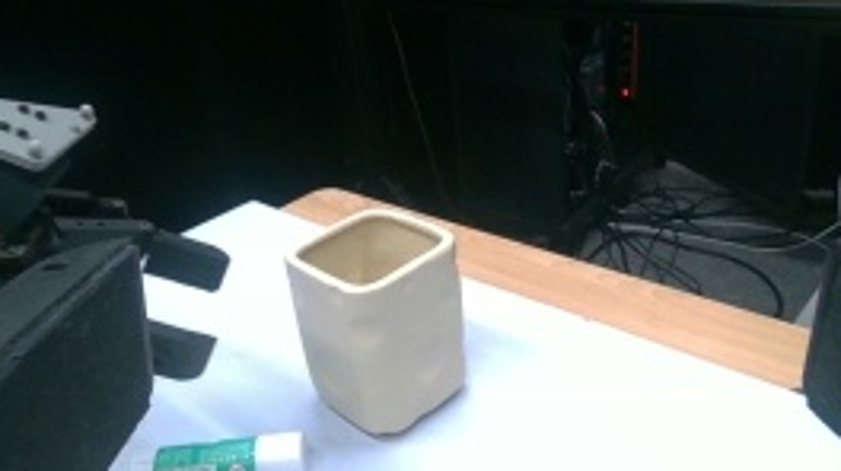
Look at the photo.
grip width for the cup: 0.095 m.
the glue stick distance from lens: 0.377 m.
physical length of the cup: 0.135 m.
